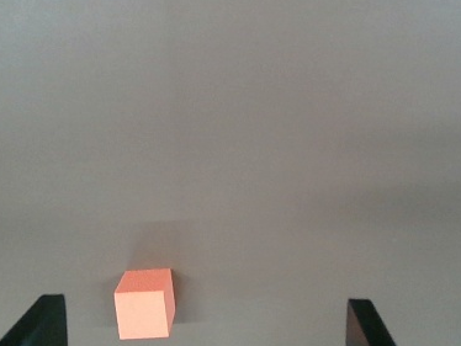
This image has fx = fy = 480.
So in this frame, is the orange block at (144, 292) off to the right or the left of the gripper? Answer: left
Does pushing the gripper 20 cm ahead make its fingertips undershoot the orange block at (144, 292)? Answer: yep
